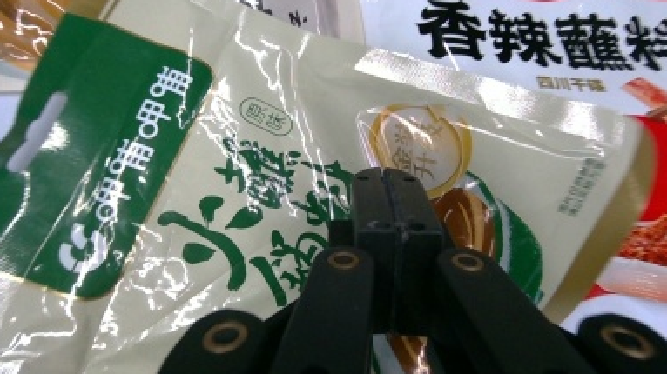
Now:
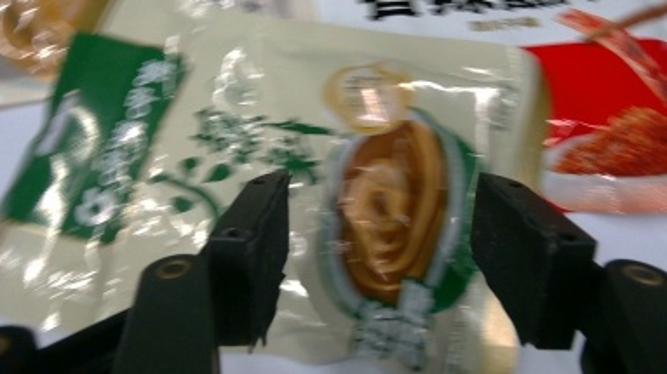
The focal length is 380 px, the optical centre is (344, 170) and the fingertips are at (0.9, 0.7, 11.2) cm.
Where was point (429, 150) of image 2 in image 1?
[483, 227]
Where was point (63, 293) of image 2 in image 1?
[24, 360]
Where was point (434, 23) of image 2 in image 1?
[499, 71]
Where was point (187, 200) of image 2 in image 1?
[204, 249]
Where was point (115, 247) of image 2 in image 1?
[106, 301]
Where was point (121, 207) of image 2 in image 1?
[120, 251]
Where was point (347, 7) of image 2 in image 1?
[403, 35]
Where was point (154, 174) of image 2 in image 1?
[165, 212]
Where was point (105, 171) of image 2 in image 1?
[104, 202]
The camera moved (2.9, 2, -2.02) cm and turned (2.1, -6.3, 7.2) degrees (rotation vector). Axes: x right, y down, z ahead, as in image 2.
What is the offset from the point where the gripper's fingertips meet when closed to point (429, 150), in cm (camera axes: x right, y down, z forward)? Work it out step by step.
In image 1: (483, 227)
Lens distortion: small
Corrected for the turn = (483, 227) rotated by (-2.1, 6.3, -7.2) degrees = (541, 223)
Parallax in x = 541 - 429 = 112 px
Pixels from centre = 541 - 344 = 197 px
Depth = (focal length · move right - pixels from centre · move ahead) / parallax = (380 · 2.9 - 197 · (-2.02)) / 112 = (1102 - (-397.94)) / 112 = 1499.94 / 112 = 13.4 cm
Right of the camera = (x - centre x) · depth / focal length = (429 - 344) · 13.4 / 380 = 3.0 cm
Down from the camera = (y - centre y) · depth / focal length = (150 - 170) · 13.4 / 380 = -0.7 cm
From the fingertips = (right, down, depth) - fingertips = (3.0, -0.7, 13.4) - (0.9, 0.7, 11.2) = (2.1, -1.4, 2.2) cm
Would the fingertips close on that exact spot? no
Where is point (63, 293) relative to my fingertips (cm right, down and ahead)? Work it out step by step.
In image 1: (24, 360)
Lens distortion: small
Corrected for the turn = (24, 360) rotated by (-2.1, 6.3, -7.2) degrees = (109, 396)
Parallax in y = 396 - 293 = 103 px
Pixels from centre = 396 - 170 = 226 px
Depth = (focal length · move down - pixels from centre · move ahead) / parallax = (380 · 2 - 226 · (-2.02)) / 103 = (760 - (-456.52)) / 103 = 1216.52 / 103 = 11.8 cm
Right of the camera = (x - centre x) · depth / focal length = (63 - 344) · 11.8 / 380 = -8.7 cm
Down from the camera = (y - centre y) · depth / focal length = (293 - 170) · 11.8 / 380 = 3.8 cm
From the fingertips = (right, down, depth) - fingertips = (-8.7, 3.8, 11.8) - (0.9, 0.7, 11.2) = (-9.6, 3.1, 0.6) cm
Would the fingertips close on that exact spot? no
